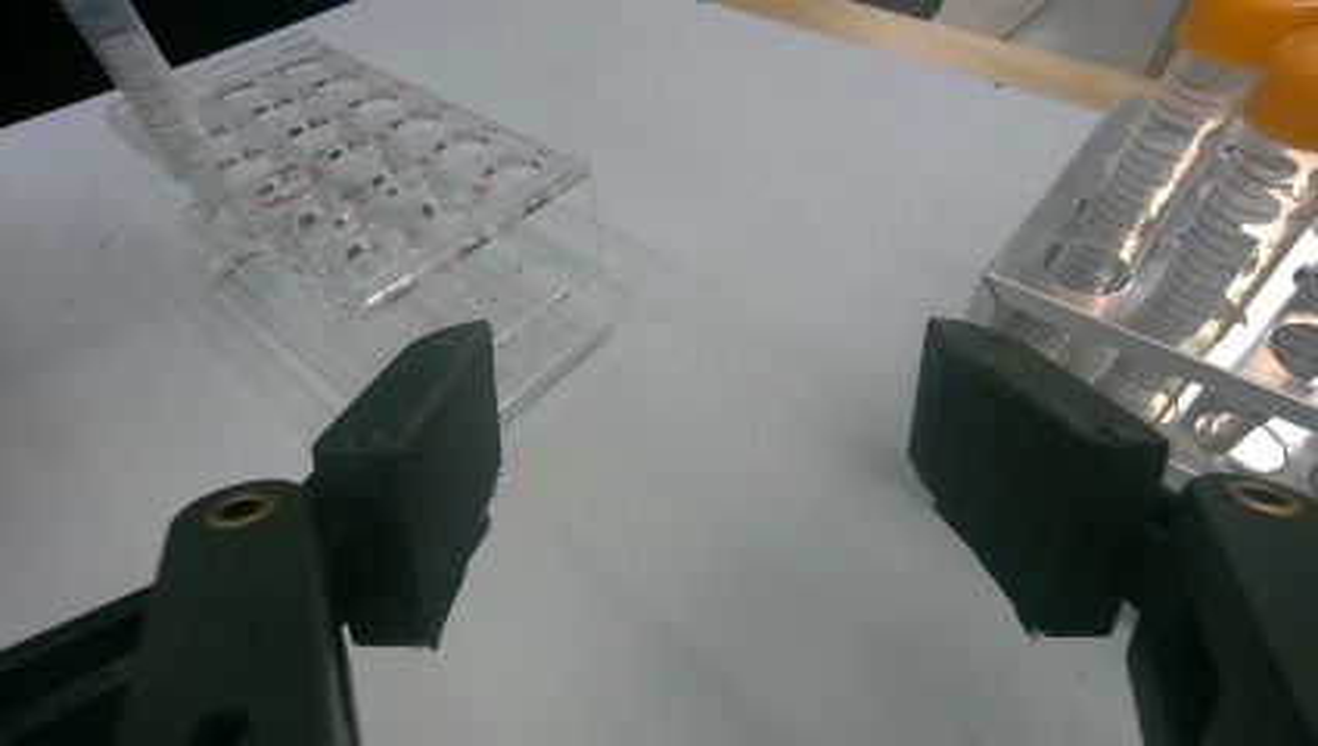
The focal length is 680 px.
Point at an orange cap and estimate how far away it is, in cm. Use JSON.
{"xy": [1279, 107], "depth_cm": 10.7}
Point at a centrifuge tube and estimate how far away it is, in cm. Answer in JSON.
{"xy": [1251, 222], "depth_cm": 12.5}
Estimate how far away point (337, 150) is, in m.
0.212
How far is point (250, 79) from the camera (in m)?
0.248
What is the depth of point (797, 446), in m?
0.215
